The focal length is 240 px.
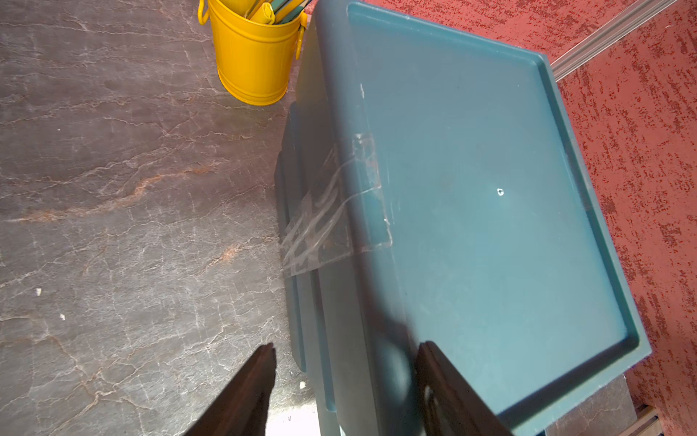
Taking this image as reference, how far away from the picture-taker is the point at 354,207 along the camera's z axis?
103 millimetres

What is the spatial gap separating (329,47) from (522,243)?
5.63 inches

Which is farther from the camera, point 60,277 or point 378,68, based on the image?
point 60,277

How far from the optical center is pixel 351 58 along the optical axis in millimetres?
119

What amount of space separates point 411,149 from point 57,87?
14.88 inches

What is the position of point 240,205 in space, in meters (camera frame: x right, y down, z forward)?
(-0.128, -0.013, 0.299)

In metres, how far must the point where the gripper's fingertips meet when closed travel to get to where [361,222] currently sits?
0.049

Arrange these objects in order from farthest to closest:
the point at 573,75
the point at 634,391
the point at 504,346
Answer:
the point at 573,75, the point at 634,391, the point at 504,346

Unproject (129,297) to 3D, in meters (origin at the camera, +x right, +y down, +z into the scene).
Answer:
(-0.213, 0.074, 0.241)

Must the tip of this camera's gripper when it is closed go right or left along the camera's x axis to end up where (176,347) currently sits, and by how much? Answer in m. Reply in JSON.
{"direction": "left", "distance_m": 0.170}

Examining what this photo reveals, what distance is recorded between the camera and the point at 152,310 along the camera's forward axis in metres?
0.245

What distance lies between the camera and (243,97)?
32.4 centimetres

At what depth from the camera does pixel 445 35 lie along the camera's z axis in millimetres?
152

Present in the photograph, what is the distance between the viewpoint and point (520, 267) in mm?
133

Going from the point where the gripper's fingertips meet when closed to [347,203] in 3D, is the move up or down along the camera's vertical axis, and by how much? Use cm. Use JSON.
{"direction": "up", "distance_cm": 5.6}

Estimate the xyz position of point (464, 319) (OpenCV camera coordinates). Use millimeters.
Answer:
(54, 44, 111)

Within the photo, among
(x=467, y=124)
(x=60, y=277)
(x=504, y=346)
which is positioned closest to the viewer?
(x=504, y=346)

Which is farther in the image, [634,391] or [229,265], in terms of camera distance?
[634,391]

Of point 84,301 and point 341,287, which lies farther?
point 84,301

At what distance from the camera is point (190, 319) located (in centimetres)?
25.5

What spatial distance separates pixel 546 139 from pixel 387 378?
18.3cm

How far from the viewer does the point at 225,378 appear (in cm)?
25.4

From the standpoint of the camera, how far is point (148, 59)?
29.9 cm

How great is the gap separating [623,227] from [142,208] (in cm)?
87.5

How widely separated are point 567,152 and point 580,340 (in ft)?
0.388

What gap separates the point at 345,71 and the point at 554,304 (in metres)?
0.161

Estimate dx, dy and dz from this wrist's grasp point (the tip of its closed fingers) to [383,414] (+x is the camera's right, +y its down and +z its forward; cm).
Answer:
(1.4, 1.6, -0.8)
